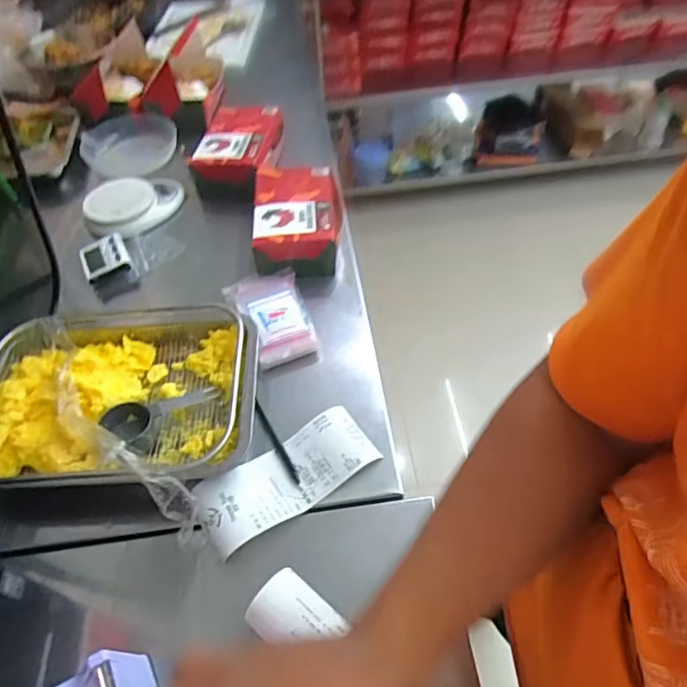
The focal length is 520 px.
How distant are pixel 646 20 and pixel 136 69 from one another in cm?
191.5

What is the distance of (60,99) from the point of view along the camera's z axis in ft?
3.40

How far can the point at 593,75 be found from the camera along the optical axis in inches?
74.29

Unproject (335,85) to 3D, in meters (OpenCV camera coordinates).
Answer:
(-0.028, -0.913, 1.828)

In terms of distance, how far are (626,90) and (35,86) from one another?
2059mm

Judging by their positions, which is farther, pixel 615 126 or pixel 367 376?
pixel 615 126

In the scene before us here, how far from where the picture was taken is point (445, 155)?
2083 millimetres

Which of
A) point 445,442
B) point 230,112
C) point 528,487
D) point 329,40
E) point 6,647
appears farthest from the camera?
point 445,442

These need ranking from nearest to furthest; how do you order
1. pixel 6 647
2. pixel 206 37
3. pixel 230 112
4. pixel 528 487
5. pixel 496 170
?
pixel 528 487 → pixel 6 647 → pixel 230 112 → pixel 206 37 → pixel 496 170

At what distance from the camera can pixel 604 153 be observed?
210.0 centimetres

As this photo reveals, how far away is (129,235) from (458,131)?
6.196ft

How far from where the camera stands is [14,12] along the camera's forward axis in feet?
3.68

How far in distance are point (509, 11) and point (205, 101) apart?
138.5 centimetres

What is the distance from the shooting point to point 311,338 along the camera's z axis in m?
0.64

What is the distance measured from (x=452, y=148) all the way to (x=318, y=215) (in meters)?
1.57

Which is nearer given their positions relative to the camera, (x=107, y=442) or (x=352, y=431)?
(x=107, y=442)

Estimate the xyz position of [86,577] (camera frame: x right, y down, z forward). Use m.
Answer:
(-0.387, 0.353, 0.778)

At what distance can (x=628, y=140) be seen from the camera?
2146 mm

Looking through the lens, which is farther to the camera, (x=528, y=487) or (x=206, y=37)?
(x=206, y=37)

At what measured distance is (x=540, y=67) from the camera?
201.8 centimetres

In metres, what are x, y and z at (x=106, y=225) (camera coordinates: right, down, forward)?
(-0.370, -0.185, 0.806)

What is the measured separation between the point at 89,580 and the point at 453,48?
6.635 feet

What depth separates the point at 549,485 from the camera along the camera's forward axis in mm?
345
